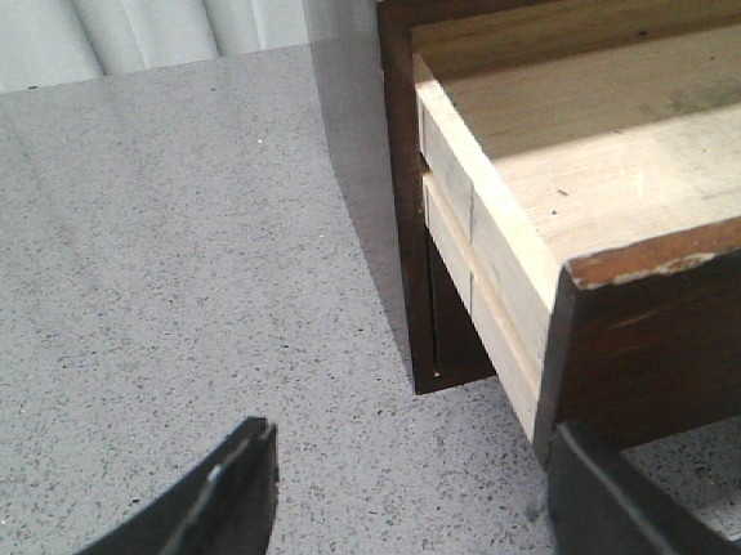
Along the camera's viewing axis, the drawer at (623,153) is 28.8 centimeters out.
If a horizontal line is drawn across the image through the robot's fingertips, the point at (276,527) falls below it.
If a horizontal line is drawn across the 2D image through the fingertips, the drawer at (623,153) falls above it.
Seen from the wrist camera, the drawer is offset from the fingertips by 9.8 centimeters to the right.
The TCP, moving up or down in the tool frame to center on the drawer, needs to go 2.6 centimeters up.
